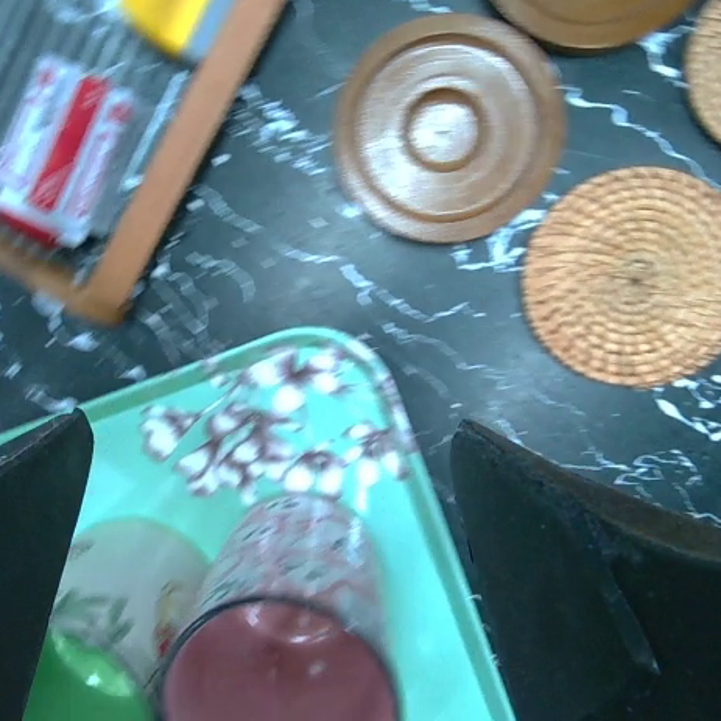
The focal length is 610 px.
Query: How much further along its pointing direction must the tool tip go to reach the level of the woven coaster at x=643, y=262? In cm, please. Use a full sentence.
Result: The gripper's remaining advance to be level with the woven coaster at x=643, y=262 is 14.1 centimeters.
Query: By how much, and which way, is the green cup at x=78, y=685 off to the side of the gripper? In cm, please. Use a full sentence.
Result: Centering the tool tip on the green cup at x=78, y=685 calls for a sideways translation of 10.3 centimeters to the left.
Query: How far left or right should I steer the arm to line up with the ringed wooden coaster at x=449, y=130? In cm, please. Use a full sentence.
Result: The left/right displacement of the ringed wooden coaster at x=449, y=130 relative to the tool tip is 8.6 centimeters to the right.
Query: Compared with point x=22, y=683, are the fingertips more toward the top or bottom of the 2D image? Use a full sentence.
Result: The fingertips are closer to the top edge than point x=22, y=683.
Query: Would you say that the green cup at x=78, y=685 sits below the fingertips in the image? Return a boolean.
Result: True.
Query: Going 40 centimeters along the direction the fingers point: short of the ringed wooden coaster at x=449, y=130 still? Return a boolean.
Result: false
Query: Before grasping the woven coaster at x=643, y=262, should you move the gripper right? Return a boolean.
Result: true
